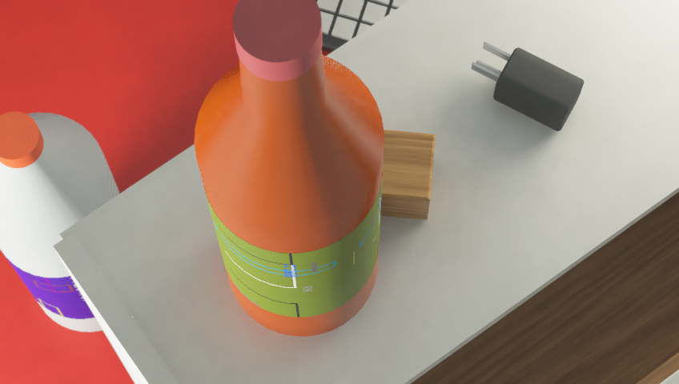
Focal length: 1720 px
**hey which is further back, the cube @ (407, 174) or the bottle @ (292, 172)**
Given the cube @ (407, 174) and the bottle @ (292, 172), the farther one from the lens is the cube.

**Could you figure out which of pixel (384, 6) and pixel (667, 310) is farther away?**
Between pixel (384, 6) and pixel (667, 310), the more distant from the lens is pixel (384, 6).

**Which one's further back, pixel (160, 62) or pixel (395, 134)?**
Between pixel (160, 62) and pixel (395, 134), the object deeper in the scene is pixel (160, 62).

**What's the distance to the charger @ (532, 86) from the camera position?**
The camera's distance to the charger @ (532, 86) comes out to 862mm.

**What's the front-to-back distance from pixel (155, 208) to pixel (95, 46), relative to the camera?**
The extra depth of pixel (95, 46) over pixel (155, 208) is 485mm.

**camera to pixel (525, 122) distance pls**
Pixel (525, 122) appears at a camera distance of 886mm.

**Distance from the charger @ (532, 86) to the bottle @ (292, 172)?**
The 3D distance between the bottle @ (292, 172) and the charger @ (532, 86) comes to 245mm.

